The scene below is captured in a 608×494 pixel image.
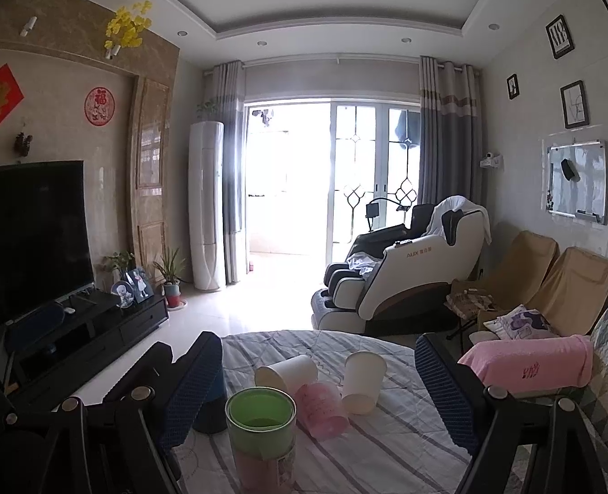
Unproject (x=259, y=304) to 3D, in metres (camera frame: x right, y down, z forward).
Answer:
(-0.402, 0.511, 2.448)

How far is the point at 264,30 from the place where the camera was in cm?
190.6

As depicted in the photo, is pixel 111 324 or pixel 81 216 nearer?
pixel 81 216

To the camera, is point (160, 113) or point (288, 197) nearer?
point (160, 113)

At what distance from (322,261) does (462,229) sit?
1.739 metres

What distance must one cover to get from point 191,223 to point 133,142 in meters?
1.046

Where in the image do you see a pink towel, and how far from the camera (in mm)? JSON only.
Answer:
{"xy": [534, 364], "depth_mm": 635}

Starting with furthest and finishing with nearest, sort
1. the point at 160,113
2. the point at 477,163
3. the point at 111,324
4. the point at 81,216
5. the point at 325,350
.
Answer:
the point at 477,163, the point at 160,113, the point at 111,324, the point at 81,216, the point at 325,350

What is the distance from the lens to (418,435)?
0.983 ft

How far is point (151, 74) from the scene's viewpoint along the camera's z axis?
1795mm

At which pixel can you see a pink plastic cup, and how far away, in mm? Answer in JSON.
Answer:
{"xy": [324, 409], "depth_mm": 312}

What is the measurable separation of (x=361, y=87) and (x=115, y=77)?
7.534ft

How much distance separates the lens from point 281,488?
0.211 metres

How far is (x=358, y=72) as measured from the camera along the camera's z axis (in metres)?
2.452

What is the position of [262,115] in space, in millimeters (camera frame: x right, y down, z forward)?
(-536, -1656, 3213)

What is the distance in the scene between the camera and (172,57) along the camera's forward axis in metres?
1.980

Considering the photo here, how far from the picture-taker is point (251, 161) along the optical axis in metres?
3.349

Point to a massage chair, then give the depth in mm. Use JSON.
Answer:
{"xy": [408, 270], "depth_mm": 1723}

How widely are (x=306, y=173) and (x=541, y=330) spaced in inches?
112.33

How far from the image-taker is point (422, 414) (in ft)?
1.116
